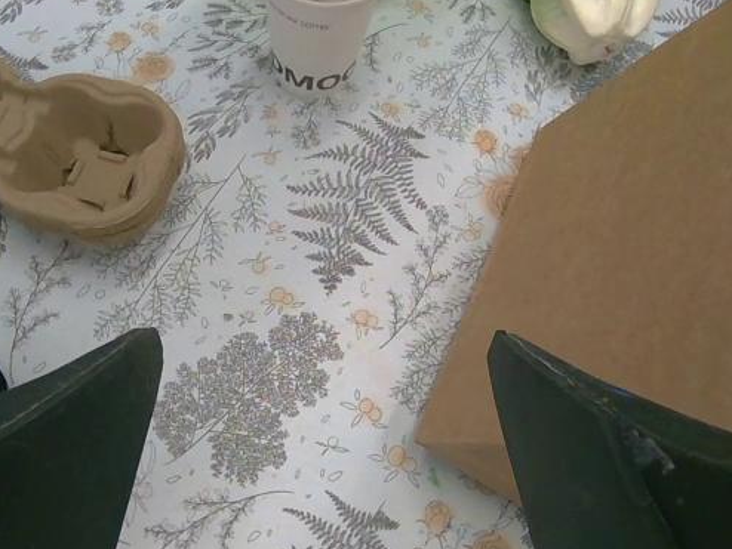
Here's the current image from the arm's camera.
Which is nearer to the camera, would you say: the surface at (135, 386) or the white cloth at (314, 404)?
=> surface at (135, 386)
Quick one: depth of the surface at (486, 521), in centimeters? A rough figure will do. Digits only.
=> 37
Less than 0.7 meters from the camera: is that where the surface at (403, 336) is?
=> yes
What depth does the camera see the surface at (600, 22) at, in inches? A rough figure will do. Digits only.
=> 18
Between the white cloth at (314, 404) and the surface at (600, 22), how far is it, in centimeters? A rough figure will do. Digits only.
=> 36
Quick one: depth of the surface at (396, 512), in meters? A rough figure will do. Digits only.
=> 0.36
